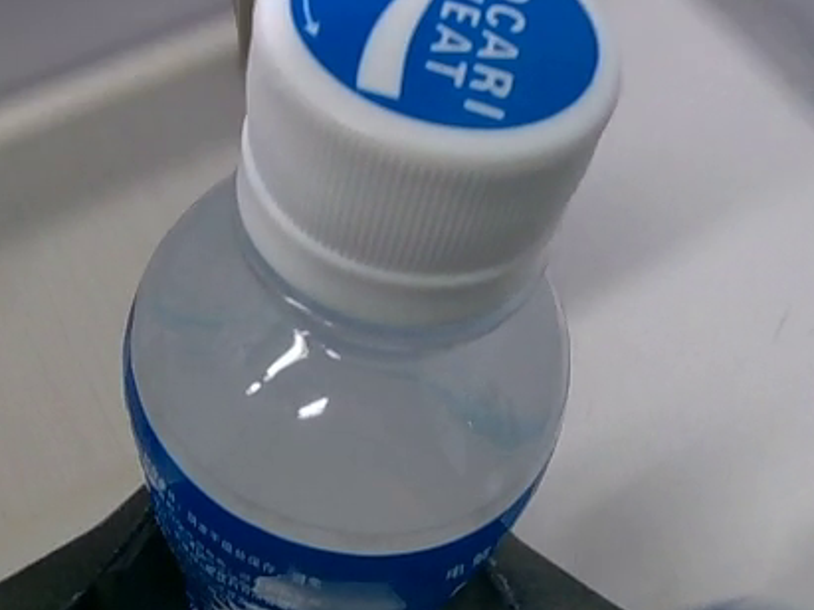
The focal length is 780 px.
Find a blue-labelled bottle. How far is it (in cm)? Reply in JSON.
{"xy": [345, 351], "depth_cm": 7.4}
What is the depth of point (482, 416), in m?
0.080
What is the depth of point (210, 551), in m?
0.089
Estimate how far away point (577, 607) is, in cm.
8.4
